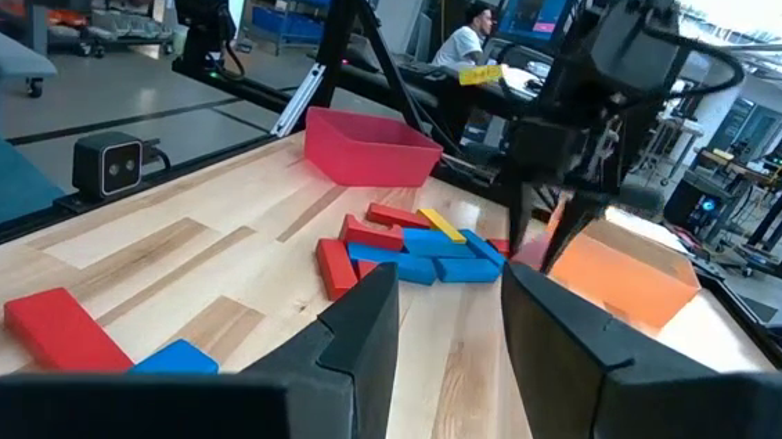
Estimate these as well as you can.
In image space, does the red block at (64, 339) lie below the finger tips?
Yes.
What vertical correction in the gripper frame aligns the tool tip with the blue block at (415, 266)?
Down: 157 millimetres.
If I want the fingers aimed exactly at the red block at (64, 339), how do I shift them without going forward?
Left: 197 millimetres / down: 96 millimetres.
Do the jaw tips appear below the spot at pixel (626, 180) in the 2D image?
Yes.
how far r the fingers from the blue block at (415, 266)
341 millimetres.
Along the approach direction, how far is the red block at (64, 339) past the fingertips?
103 millimetres.
